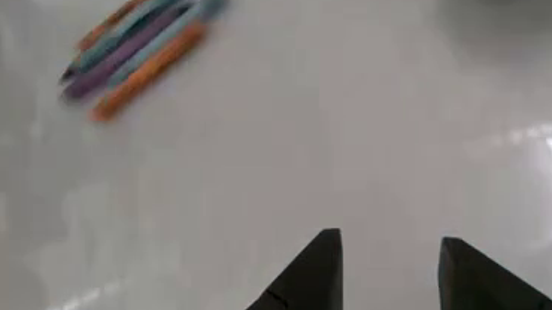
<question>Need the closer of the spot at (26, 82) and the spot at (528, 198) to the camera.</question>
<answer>The spot at (528, 198)</answer>
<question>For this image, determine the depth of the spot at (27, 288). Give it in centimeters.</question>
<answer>28.0 centimetres</answer>
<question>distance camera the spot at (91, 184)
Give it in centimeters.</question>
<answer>28.5 centimetres</answer>
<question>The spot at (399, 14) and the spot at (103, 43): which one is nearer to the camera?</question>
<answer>The spot at (399, 14)</answer>
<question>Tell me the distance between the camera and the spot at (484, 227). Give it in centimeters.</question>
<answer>19.9 centimetres</answer>
